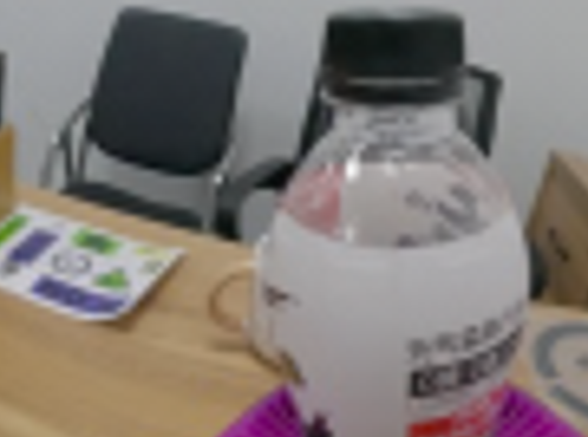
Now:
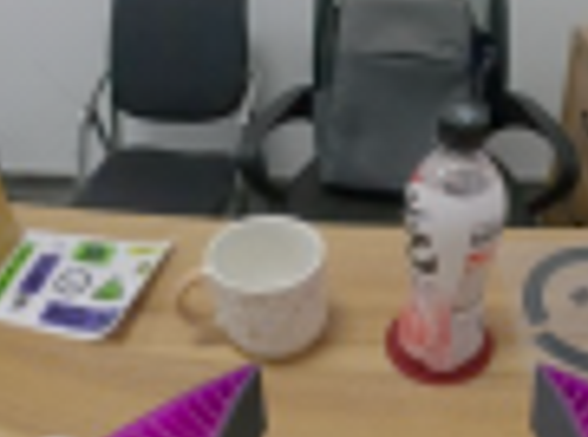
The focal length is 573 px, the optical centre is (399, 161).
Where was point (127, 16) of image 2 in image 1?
[122, 49]
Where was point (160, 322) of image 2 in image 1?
[169, 321]
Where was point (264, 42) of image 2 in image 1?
[249, 112]
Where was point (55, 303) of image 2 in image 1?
[49, 278]
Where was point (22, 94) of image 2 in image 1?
out of view
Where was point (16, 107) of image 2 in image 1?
out of view
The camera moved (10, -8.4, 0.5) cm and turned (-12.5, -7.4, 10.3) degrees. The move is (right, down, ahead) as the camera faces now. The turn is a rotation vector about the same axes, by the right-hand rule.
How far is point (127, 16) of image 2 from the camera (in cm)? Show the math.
In image 1: (122, 49)
Lens distortion: too large to triangulate
Depth: about 131.5 cm
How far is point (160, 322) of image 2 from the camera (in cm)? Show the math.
In image 1: (169, 321)
Lens distortion: too large to triangulate
Depth: about 46.1 cm
